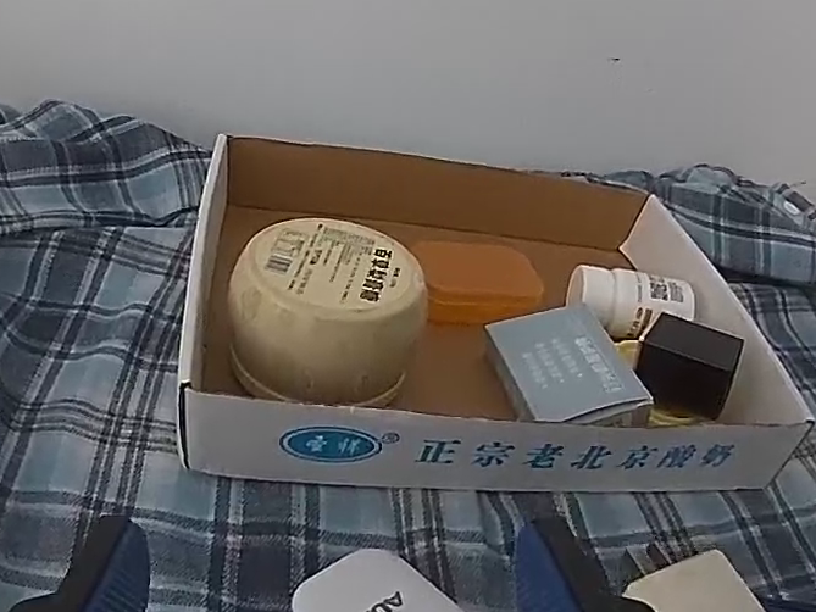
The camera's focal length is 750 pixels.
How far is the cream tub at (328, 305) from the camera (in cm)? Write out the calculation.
Actual span ≈ 7.0 cm
Edges: (226, 303), (426, 320)
Span in pixels = √((426 - 226)² + (320 - 303)²) = 201 px
Depth = focal length × actual span / span in pixels = 750 × 7.0 / 201 = 26.1 cm
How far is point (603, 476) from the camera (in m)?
0.25
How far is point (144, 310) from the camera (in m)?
0.31
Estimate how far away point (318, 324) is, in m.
0.24
